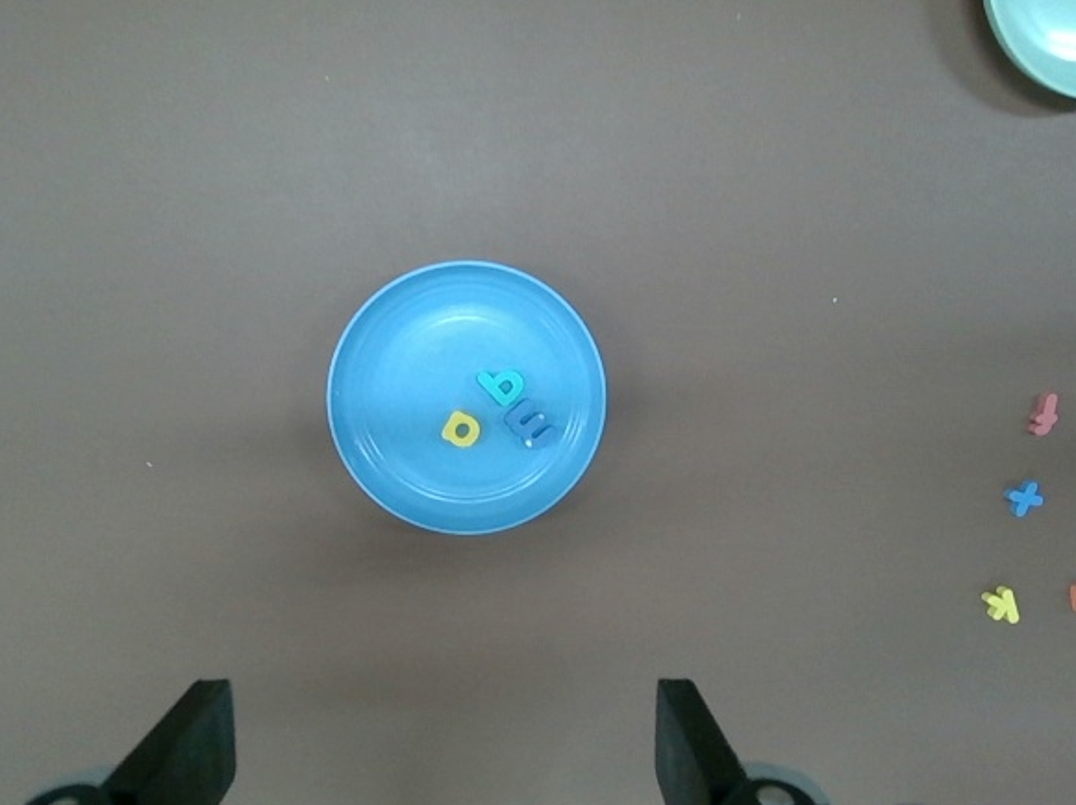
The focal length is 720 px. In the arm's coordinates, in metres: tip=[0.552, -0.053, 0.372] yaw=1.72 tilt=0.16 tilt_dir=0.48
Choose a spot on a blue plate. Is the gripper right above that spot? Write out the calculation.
Blue plate: pixel (469, 380)
Where the gripper would land: (451, 388)
Gap right in the image ≈ 0.013 m
Gap up in the image ≈ 0.005 m
Image right, in the arm's axes = (cos(yaw), sin(yaw)) = (cos(1.72), sin(1.72)) = (-0.149, 0.989)
Image up, in the arm's axes = (-sin(yaw), cos(yaw)) = (-0.989, -0.149)
Move = gap right × image right + gap up × image up = 0.013 × (-0.149, 0.989) + 0.005 × (-0.989, -0.149) = (-0.007, 0.012) m
Goal = tip + move = (0.552, -0.053) + (-0.007, 0.012) = (0.545, -0.041) m
Distance to move = √((-0.007)² + 0.012²) = 0.014 m
Lined up (within 0.02 m)? 0.014 < 0.02, so yes
